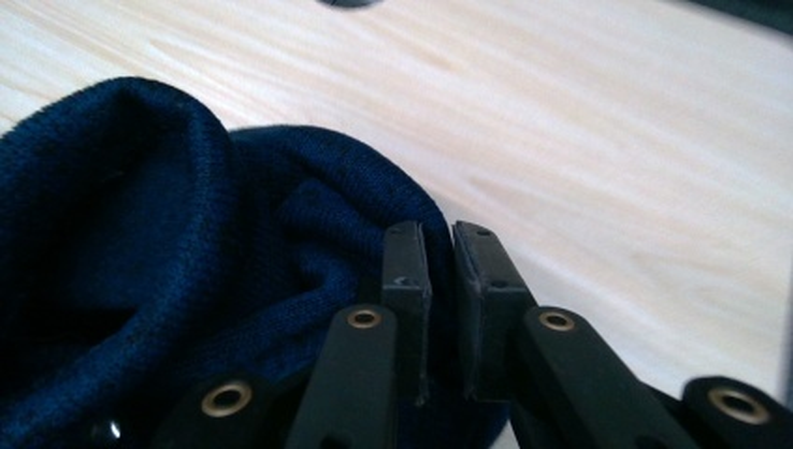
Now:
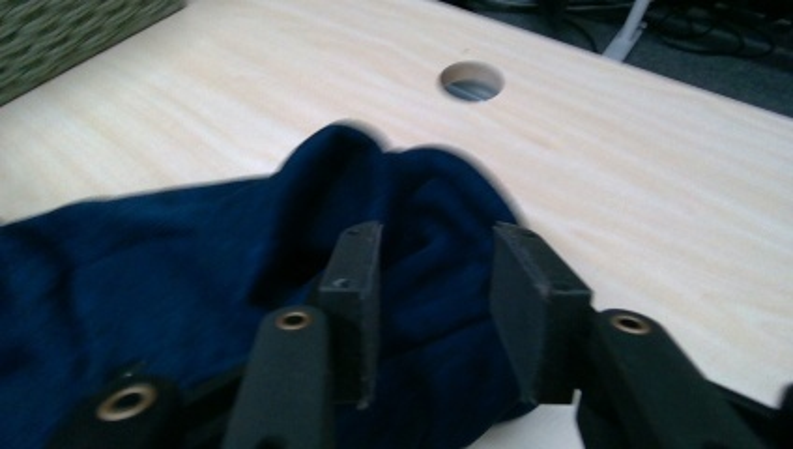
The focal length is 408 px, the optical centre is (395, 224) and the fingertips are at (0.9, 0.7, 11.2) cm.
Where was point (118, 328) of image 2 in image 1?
out of view
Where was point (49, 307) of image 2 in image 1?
out of view
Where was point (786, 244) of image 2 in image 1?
[730, 181]
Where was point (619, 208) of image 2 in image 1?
[533, 147]
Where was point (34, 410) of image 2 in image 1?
out of view
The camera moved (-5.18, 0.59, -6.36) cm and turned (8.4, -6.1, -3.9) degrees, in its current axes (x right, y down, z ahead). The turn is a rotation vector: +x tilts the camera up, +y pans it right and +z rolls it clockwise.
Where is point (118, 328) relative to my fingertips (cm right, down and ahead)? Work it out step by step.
In image 1: out of view, so can't triangulate
Estimated depth: about 19.3 cm
Right of the camera: about -13.3 cm
Down from the camera: about 5.0 cm
From the fingertips = (right, down, depth) - fingertips = (-13.3, 5.0, 19.3) - (0.9, 0.7, 11.2) = (-14.2, 4.3, 8.1) cm
Between the fingers? no
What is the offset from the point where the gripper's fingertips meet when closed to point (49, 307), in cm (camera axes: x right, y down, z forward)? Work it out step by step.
In image 1: out of view, so can't triangulate
Estimated depth: about 19.8 cm
Right of the camera: about -17.0 cm
Down from the camera: about 4.1 cm
From the fingertips = (right, down, depth) - fingertips = (-17.0, 4.1, 19.8) - (0.9, 0.7, 11.2) = (-17.9, 3.4, 8.6) cm
Between the fingers? no
